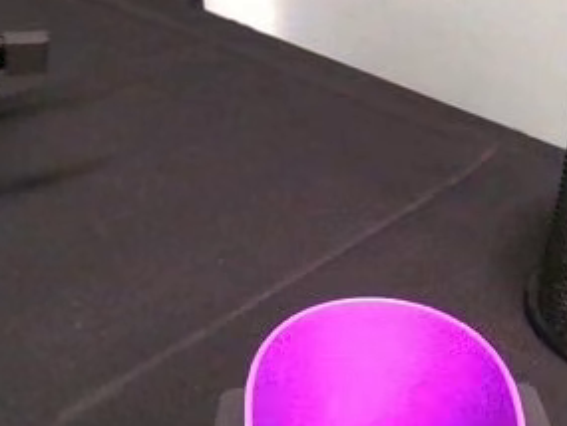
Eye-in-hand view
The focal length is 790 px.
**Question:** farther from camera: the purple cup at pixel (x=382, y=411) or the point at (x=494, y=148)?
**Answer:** The point at (x=494, y=148).

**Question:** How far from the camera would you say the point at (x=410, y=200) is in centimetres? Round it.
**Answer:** Roughly 42 cm.

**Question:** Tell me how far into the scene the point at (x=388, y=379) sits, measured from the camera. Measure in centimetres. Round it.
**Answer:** Roughly 17 cm.

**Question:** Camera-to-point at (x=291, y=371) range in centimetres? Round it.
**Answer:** Roughly 17 cm.

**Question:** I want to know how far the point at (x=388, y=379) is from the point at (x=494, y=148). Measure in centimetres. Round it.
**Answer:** Roughly 33 cm.

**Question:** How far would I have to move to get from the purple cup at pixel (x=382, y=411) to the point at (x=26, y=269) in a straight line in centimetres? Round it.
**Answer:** Roughly 23 cm.

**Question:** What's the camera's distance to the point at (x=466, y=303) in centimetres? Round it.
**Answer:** Roughly 35 cm.

